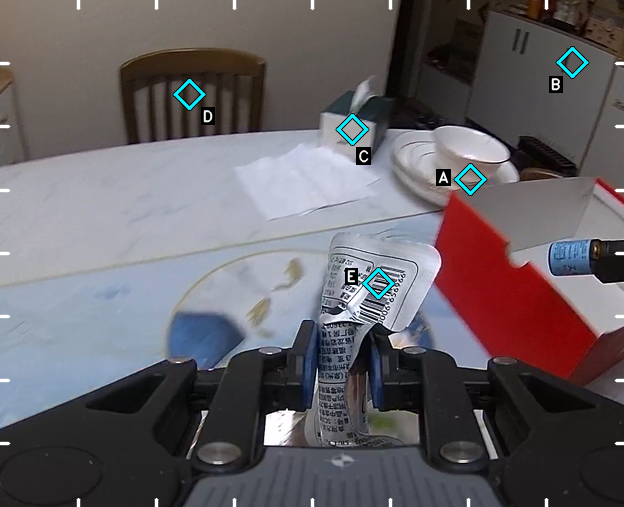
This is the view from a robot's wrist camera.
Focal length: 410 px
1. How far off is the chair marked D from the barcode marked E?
roughly 49.8 inches
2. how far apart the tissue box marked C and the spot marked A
roughly 7.9 inches
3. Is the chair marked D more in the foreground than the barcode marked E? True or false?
false
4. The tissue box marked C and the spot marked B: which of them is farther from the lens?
the spot marked B
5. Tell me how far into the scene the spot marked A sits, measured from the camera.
roughly 21.7 inches
